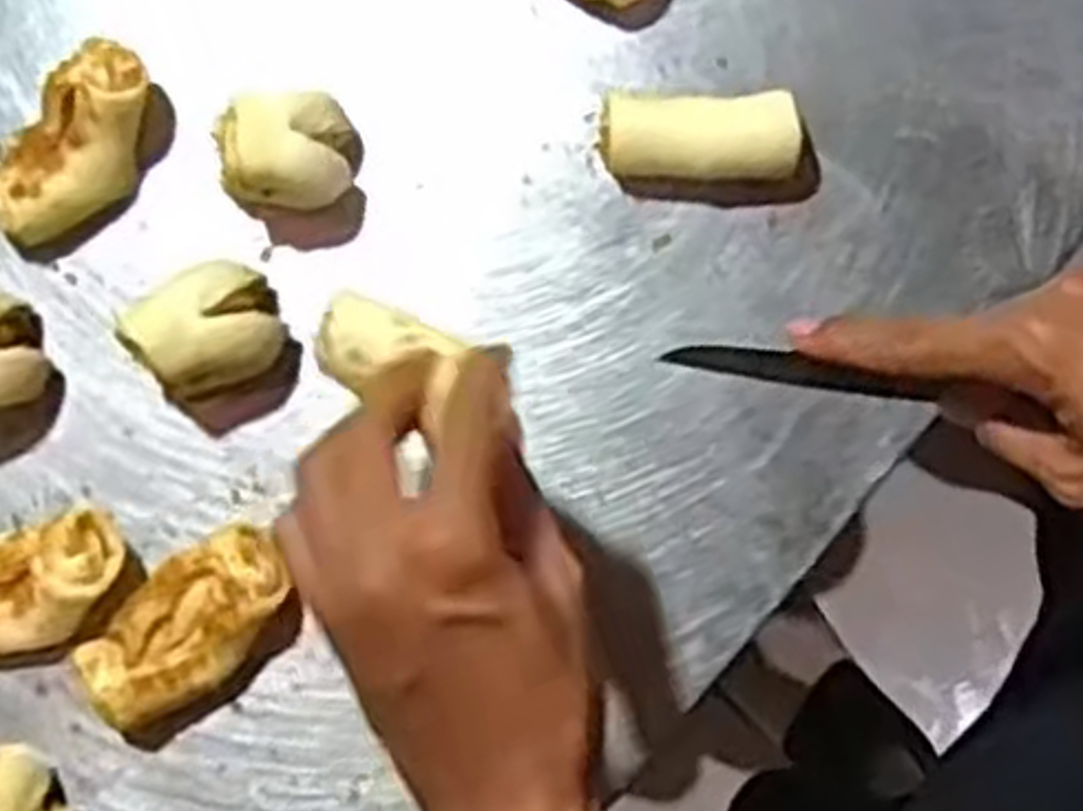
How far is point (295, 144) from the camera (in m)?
0.600
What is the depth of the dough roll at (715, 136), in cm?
63.1
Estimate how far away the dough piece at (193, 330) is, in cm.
60.9
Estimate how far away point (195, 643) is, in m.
0.584
